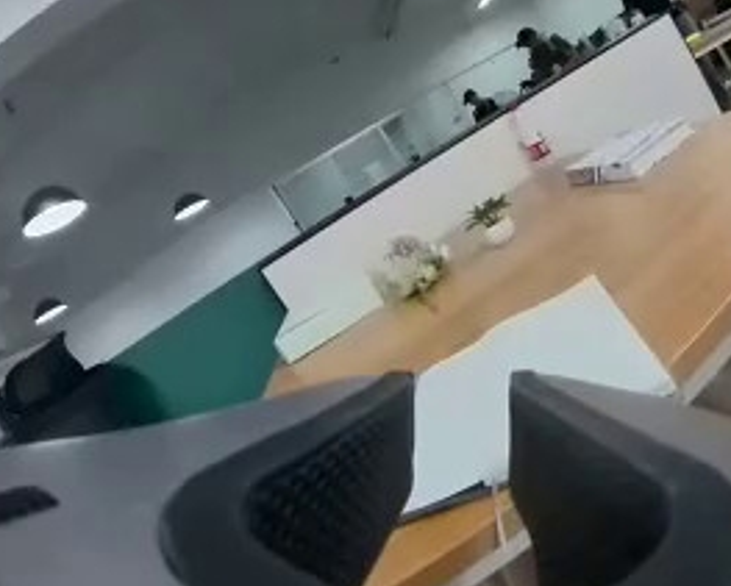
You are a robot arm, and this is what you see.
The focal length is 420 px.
Operator: Please identify which of the spot at pixel column 209, row 154 and the spot at pixel column 548, row 115 is nearest the camera.
Robot: the spot at pixel column 548, row 115
Operator: i need the depth for the spot at pixel column 712, row 290
(in millimeters) Spell it out.
Robot: two hundred sixty-eight millimetres
Operator: Range to the spot at pixel column 418, row 365? (in millimeters) Spell it out.
Robot: five hundred forty-four millimetres
Operator: How far does the camera sit from the spot at pixel column 701, row 317? (in millimeters) Spell it out.
Robot: two hundred fifty-eight millimetres
Operator: What's nearer the camera in this picture, the spot at pixel column 468, row 442 or the spot at pixel column 582, row 420?
Robot: the spot at pixel column 582, row 420
